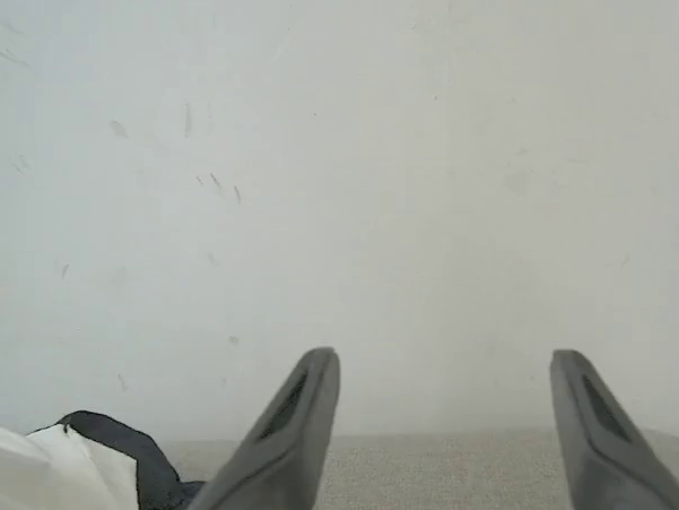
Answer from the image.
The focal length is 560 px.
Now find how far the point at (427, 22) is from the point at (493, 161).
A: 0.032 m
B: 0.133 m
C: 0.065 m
B
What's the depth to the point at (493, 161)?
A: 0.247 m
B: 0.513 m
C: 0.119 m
B
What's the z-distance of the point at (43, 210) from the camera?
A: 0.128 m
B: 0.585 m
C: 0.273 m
B
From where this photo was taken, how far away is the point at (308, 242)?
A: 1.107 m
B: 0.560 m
B
